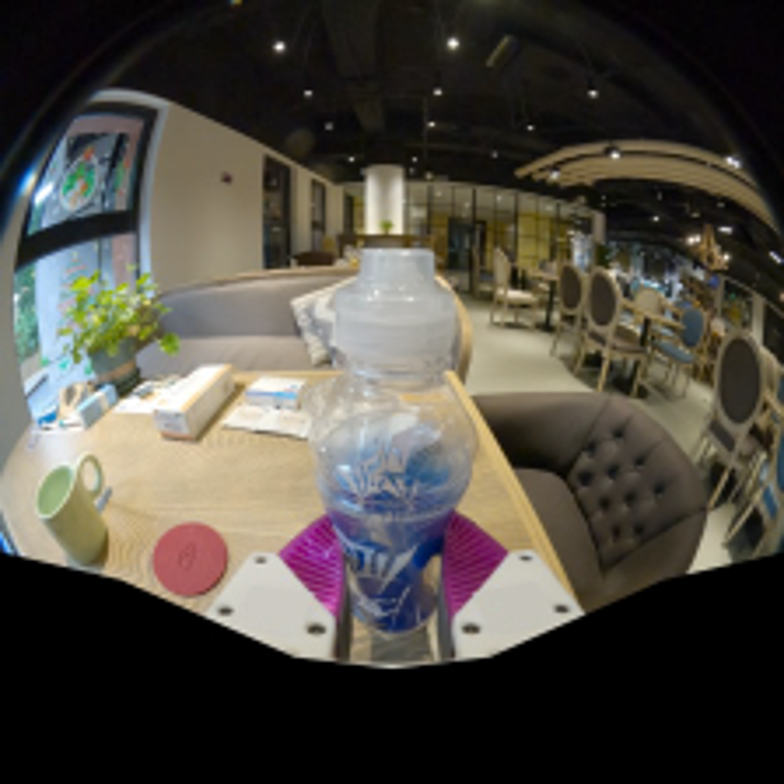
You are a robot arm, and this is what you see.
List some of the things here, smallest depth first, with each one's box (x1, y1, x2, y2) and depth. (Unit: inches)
red round coaster: [154, 522, 228, 595], 8.2 in
white tissue box: [154, 364, 234, 441], 14.7 in
white tissue box: [245, 378, 304, 410], 18.5 in
gray sofa: [476, 392, 707, 612], 19.0 in
patterned cushion: [290, 280, 354, 368], 49.4 in
gray sofa: [136, 266, 472, 378], 56.6 in
wooden dining chair: [574, 270, 648, 396], 74.8 in
wooden dining chair: [550, 262, 588, 354], 94.1 in
wooden dining chair: [490, 248, 539, 326], 141.5 in
green potted plant: [595, 242, 612, 270], 183.3 in

